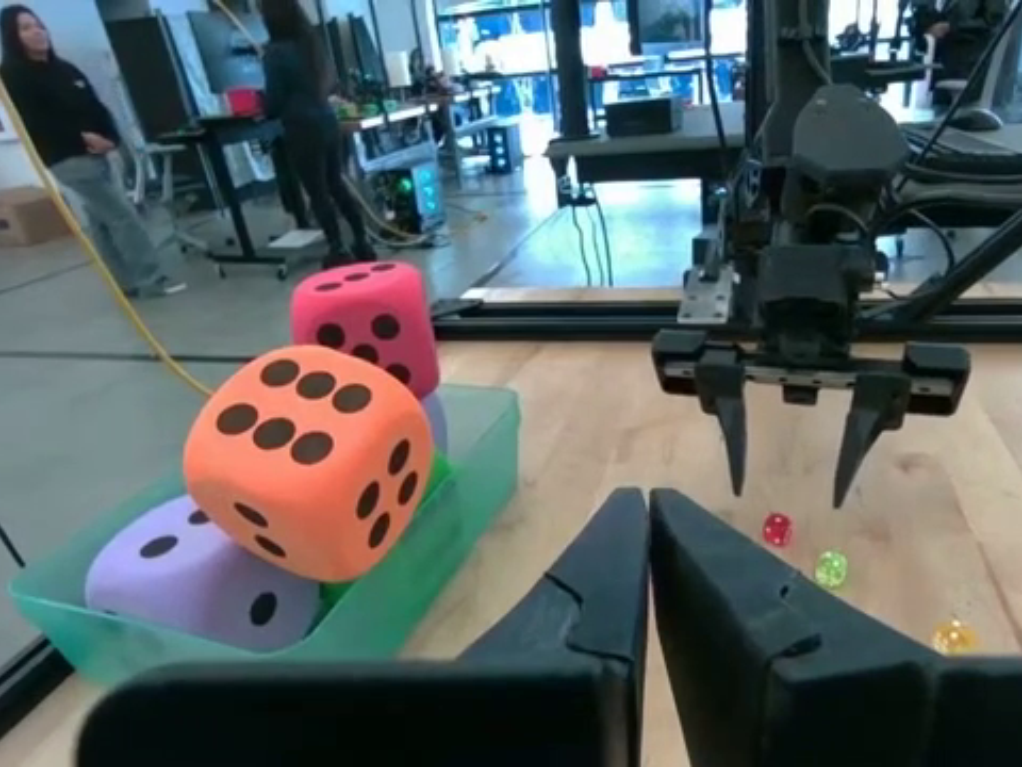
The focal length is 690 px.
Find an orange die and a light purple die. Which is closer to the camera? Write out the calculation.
Orange die: pixel (307, 459), depth ≈ 27.5 cm
Light purple die: pixel (175, 576), depth ≈ 32.1 cm
Compare the depths: 27.5 < 32.1
Closer: orange die
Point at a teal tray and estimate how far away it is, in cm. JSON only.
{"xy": [113, 646], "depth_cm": 33.2}
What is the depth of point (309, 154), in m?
3.509
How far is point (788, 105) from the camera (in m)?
0.479
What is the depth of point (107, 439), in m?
2.395
